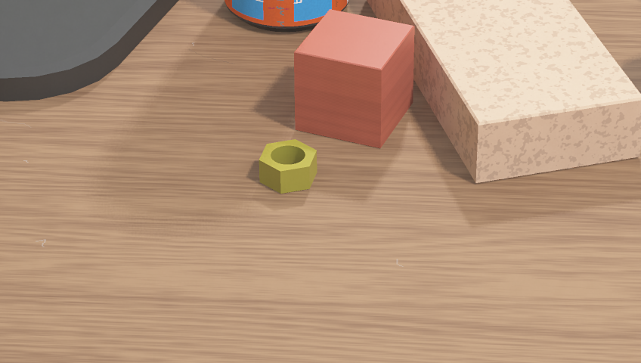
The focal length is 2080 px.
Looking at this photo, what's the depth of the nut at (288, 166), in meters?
approximately 0.765 m

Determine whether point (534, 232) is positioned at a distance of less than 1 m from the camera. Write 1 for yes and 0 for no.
1

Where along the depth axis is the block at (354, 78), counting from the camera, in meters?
approximately 0.780 m

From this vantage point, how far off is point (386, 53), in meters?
approximately 0.782 m

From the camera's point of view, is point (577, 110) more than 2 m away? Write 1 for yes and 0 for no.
0

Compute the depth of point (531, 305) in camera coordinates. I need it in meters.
approximately 0.711 m

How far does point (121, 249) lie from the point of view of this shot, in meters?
approximately 0.740 m

